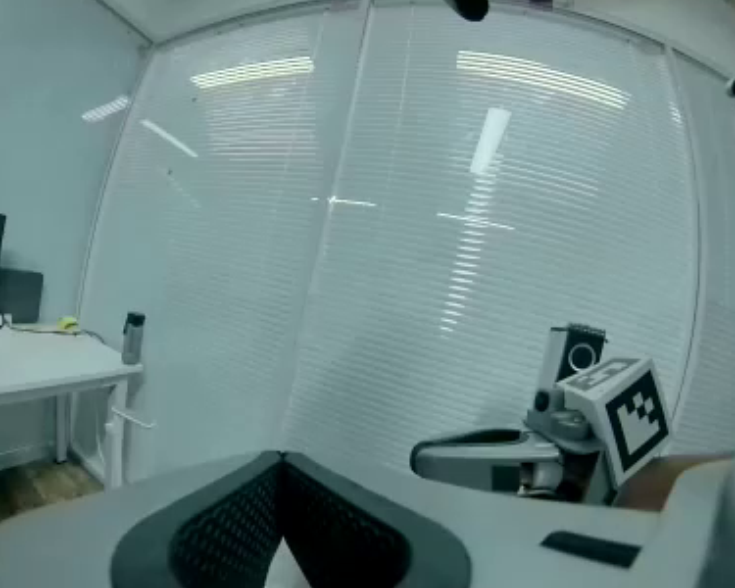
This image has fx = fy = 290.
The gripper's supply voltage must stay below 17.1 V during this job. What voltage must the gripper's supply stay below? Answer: 17.1 V
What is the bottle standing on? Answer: The bottle is standing on the white desk.
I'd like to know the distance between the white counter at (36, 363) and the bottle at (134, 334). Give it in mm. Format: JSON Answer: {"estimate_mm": 366}
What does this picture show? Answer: It shows a room with glass panels and blinds, a desk at the left, and gripper equipment with a square-patterned marker in the foreground.
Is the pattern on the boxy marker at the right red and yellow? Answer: No, it is black and white.
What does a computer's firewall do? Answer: It monitors network traffic and blocks connections that its rules do not allow.
